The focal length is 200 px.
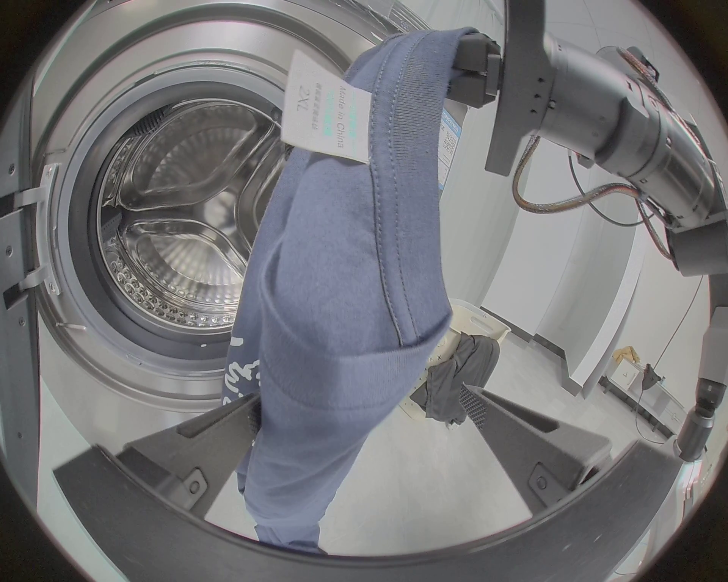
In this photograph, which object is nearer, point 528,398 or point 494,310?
point 528,398

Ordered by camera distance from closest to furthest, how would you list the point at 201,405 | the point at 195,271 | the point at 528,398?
the point at 201,405
the point at 195,271
the point at 528,398

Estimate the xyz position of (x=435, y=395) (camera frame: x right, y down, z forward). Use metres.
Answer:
(0.185, 0.269, 0.455)

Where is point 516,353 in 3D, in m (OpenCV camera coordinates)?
(1.329, 0.543, 1.394)

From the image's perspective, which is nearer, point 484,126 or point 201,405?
point 201,405

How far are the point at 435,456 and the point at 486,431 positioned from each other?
2.000 feet

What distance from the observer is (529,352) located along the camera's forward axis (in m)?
1.47

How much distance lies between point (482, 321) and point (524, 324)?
1.66m

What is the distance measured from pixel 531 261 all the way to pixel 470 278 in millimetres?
803

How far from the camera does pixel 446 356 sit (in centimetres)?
48.4

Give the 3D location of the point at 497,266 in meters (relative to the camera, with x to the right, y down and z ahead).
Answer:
(1.563, -0.278, 2.024)

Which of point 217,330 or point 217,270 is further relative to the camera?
point 217,270

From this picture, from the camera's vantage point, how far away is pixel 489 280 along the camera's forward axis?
2.08 meters

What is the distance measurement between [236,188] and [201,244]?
15.2cm

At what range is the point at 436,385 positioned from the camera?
459 millimetres

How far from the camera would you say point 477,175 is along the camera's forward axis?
1163 mm

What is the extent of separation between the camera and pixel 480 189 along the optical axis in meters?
1.26

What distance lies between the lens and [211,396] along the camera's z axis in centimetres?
21.2

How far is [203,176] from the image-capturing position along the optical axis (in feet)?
1.02

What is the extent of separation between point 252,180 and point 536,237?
8.210 ft

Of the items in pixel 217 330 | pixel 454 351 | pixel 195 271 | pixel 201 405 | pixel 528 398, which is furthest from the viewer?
pixel 528 398

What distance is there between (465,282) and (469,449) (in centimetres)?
151.7

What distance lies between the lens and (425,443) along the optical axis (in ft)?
1.65
